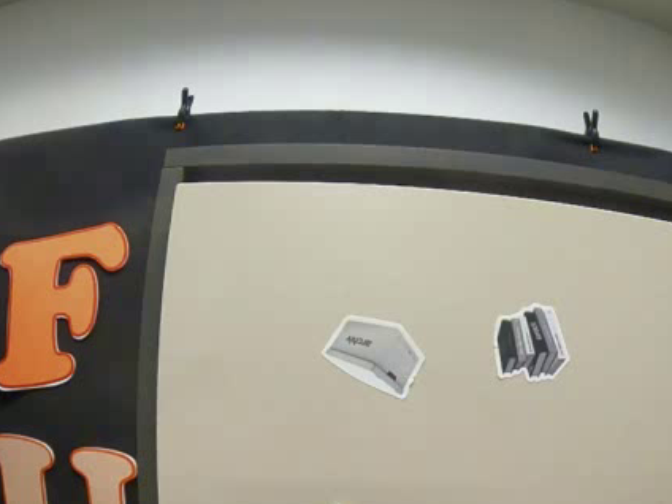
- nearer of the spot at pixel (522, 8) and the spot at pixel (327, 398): spot at pixel (327, 398)
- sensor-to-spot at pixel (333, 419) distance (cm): 23.7
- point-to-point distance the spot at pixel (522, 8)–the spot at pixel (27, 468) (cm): 233.4
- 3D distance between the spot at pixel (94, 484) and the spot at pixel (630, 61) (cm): 234.0
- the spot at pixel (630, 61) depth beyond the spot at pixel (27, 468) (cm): 105.4
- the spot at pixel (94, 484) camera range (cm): 69.8
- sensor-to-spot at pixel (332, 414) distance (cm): 23.8
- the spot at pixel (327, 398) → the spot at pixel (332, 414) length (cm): 0.9
